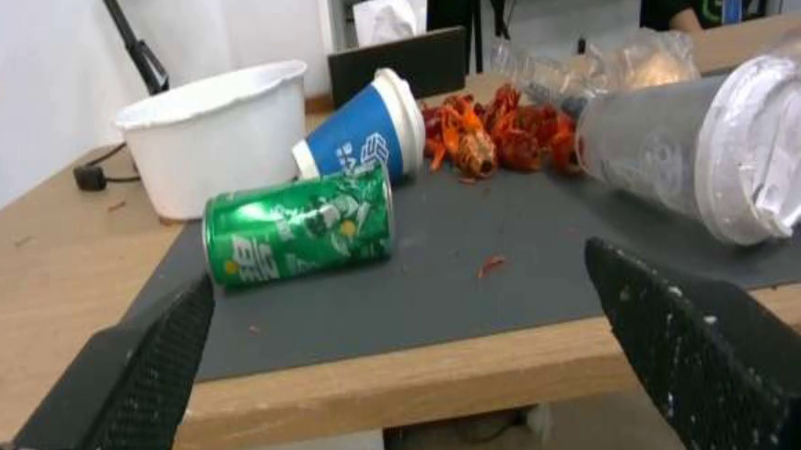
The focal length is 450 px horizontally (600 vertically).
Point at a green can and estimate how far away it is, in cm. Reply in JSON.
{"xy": [293, 229], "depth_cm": 32.9}
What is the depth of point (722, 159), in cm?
26.3
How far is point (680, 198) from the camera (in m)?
0.295
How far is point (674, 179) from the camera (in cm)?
29.6
